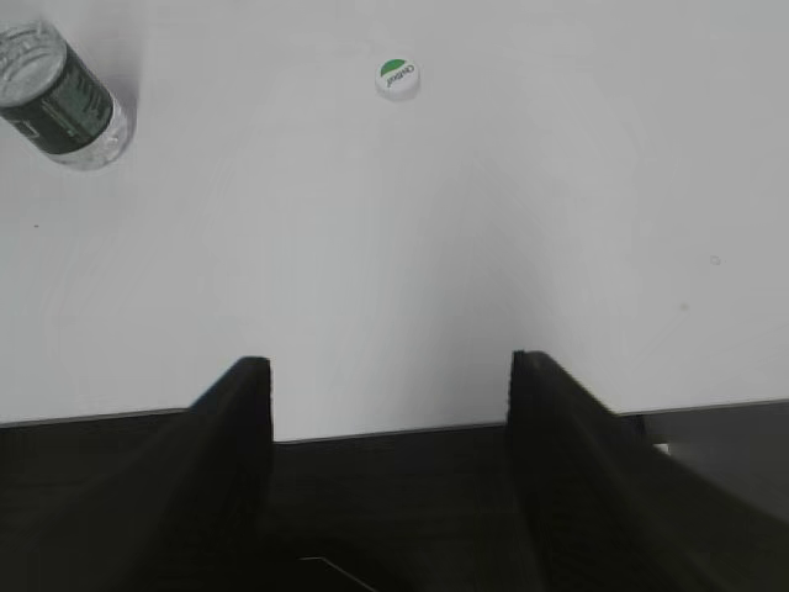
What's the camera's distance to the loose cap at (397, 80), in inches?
roughly 16.7 in
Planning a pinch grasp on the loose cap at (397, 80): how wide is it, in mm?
roughly 31 mm
